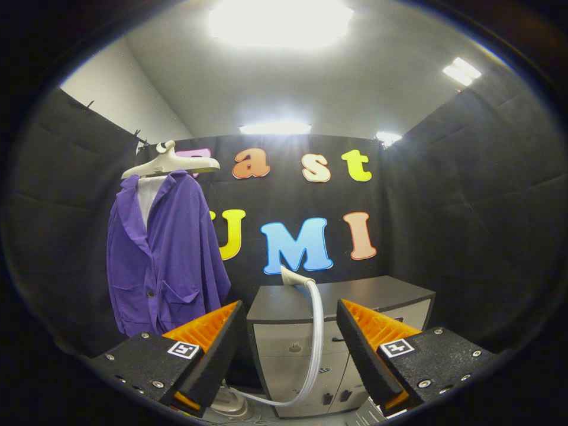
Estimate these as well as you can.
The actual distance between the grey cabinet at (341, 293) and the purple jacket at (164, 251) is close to 54.1cm.
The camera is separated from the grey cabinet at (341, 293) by 55.6cm.
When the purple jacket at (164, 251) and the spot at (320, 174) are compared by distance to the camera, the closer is the purple jacket at (164, 251).
